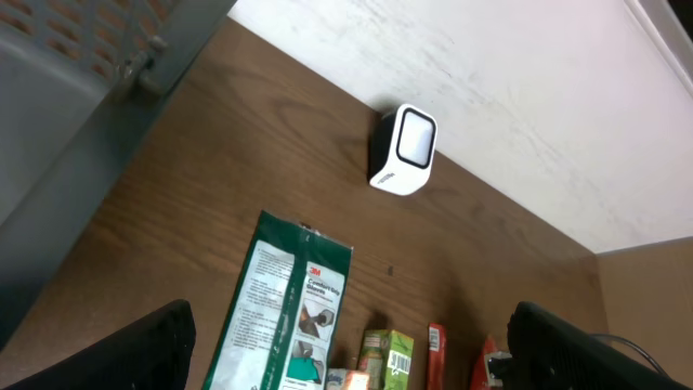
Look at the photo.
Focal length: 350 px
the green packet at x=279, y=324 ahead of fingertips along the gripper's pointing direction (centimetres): 22.0
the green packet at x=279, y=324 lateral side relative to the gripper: left
